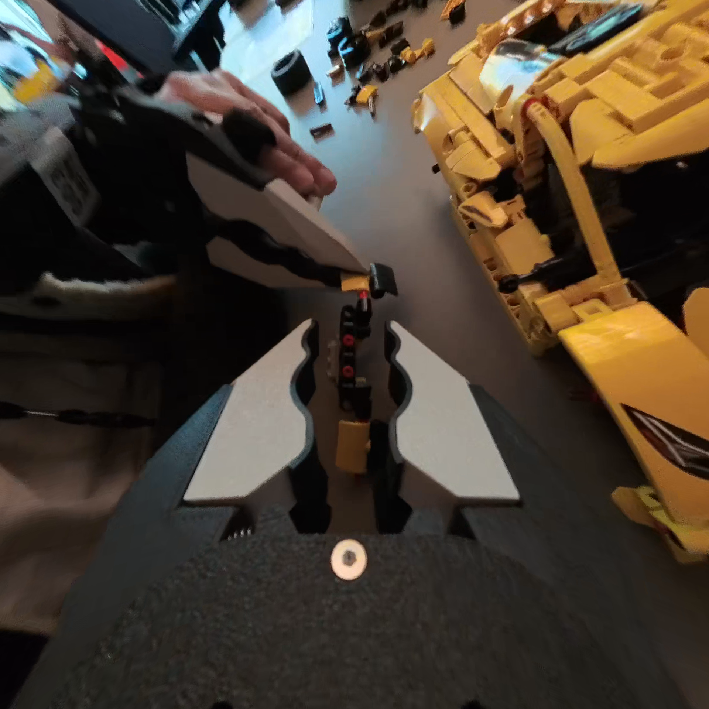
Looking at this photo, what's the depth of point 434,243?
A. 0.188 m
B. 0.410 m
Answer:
A
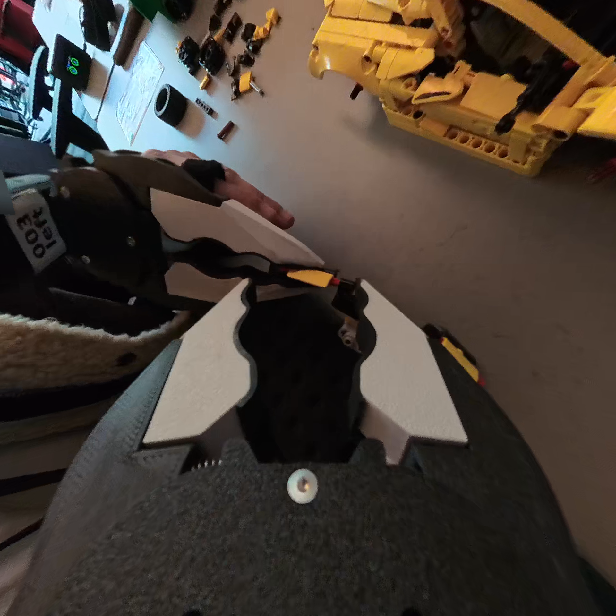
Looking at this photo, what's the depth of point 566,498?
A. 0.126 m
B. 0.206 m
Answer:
A
